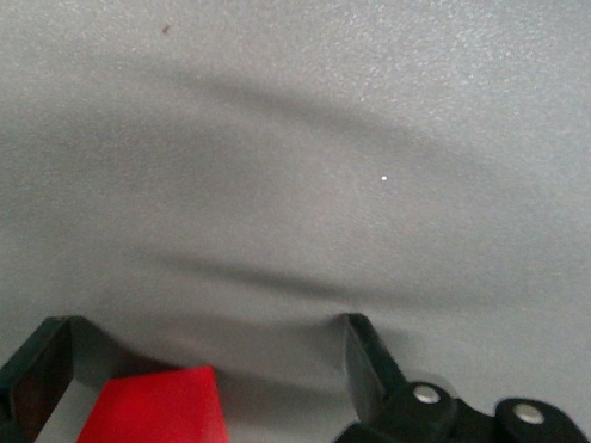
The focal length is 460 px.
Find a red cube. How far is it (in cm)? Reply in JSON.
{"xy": [155, 416], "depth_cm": 12.9}
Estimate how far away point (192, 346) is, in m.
0.147
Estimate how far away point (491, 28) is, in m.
0.130
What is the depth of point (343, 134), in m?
0.136
